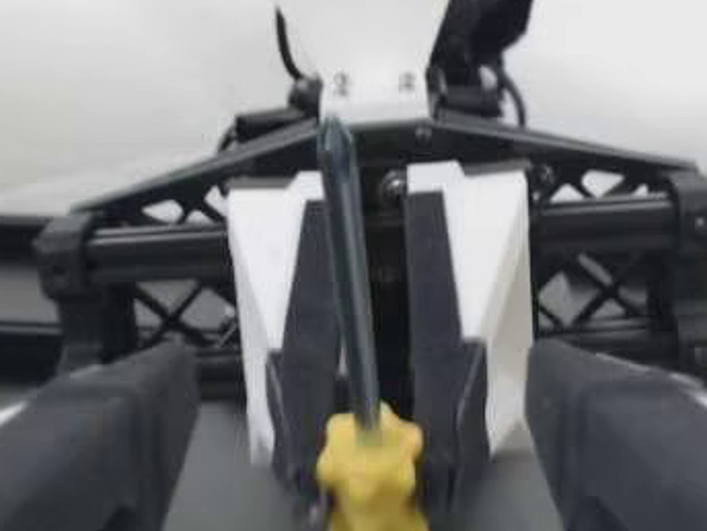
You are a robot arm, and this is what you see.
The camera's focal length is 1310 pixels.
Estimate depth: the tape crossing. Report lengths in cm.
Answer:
I don't see any tape crossing in this image.
Find a screwdriver and give the pixel.
Answer:
(375,523)
